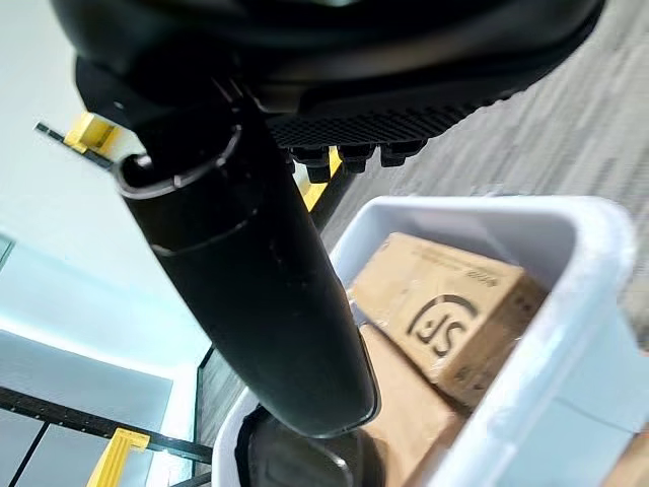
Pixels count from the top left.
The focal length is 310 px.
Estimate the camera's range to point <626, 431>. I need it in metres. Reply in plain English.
Looking through the camera, point <626, 431> is about 0.268 metres away.
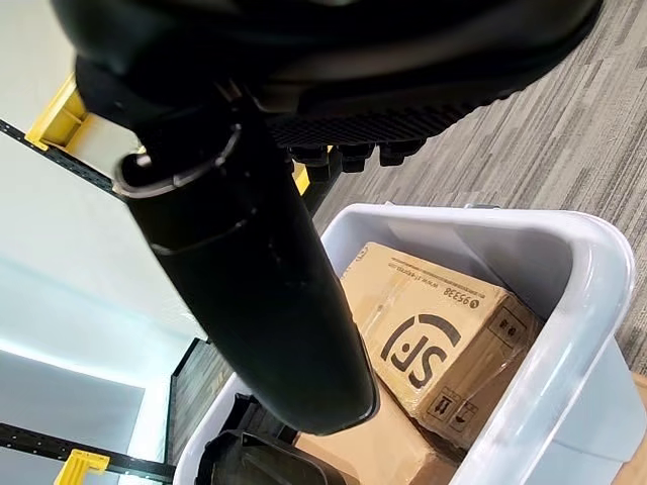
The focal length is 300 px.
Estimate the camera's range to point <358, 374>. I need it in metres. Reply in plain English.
Looking through the camera, point <358, 374> is about 0.078 metres away.
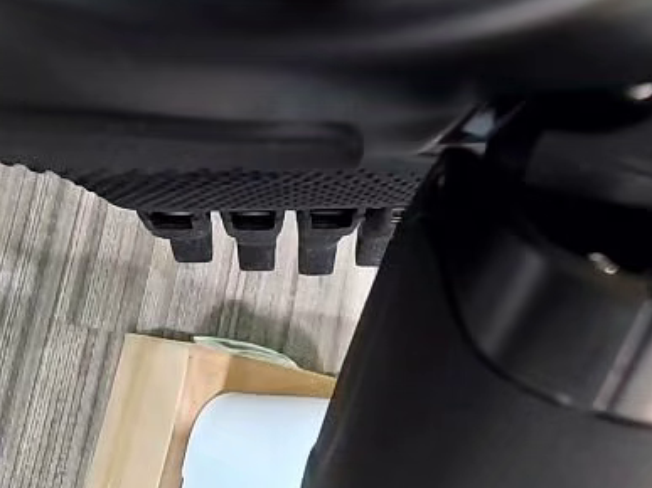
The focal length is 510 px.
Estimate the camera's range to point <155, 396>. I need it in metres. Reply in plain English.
Looking through the camera, point <155, 396> is about 0.425 metres away.
